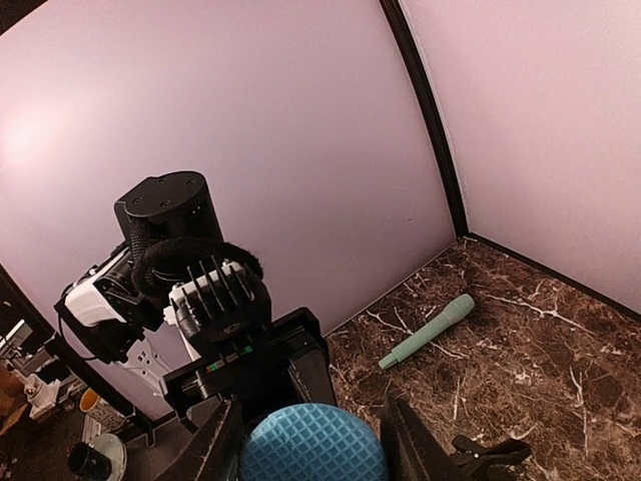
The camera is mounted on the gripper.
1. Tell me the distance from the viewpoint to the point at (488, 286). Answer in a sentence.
I'd say 70.6 centimetres.
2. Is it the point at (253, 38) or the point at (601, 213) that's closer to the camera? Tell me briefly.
Closer: the point at (601, 213)
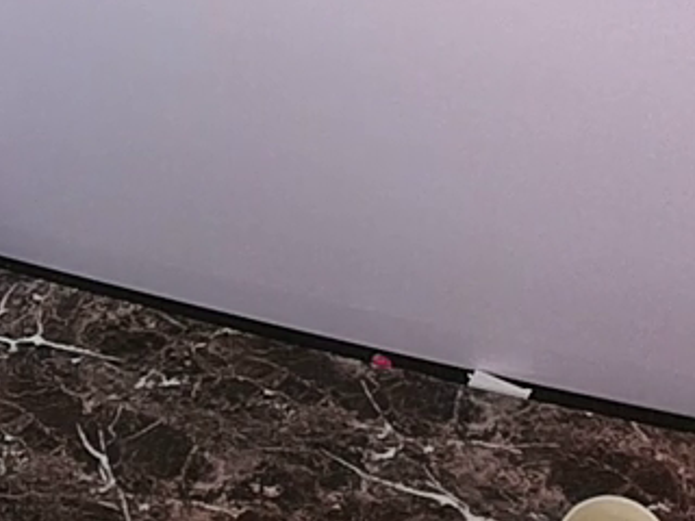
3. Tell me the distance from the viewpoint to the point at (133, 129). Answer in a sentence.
I'd say 67.5 centimetres.
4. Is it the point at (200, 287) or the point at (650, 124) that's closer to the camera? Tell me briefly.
Closer: the point at (650, 124)
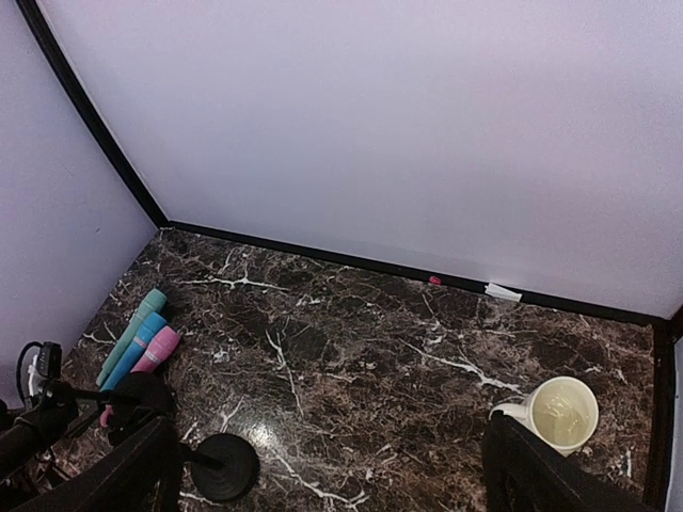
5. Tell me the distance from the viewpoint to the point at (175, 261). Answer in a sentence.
I'd say 79.1 centimetres.
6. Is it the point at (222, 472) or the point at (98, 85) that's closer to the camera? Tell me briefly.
Closer: the point at (222, 472)
